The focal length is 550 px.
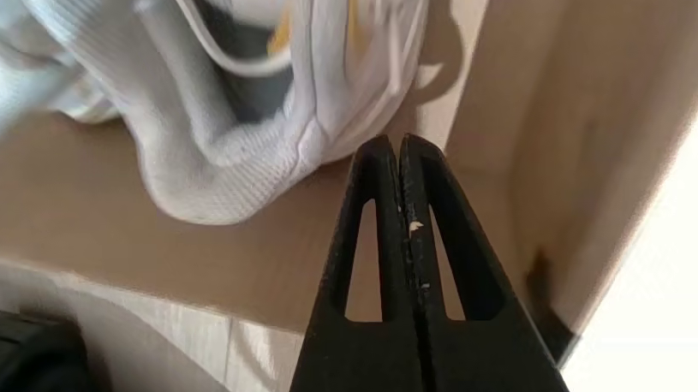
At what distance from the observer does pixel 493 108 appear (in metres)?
0.232

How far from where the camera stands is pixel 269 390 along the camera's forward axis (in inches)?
15.32

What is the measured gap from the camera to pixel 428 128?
0.788 ft

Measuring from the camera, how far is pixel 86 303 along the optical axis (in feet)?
1.215

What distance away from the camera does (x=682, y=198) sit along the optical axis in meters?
0.251

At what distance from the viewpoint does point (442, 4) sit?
0.214 m

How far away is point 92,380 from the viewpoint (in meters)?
0.396
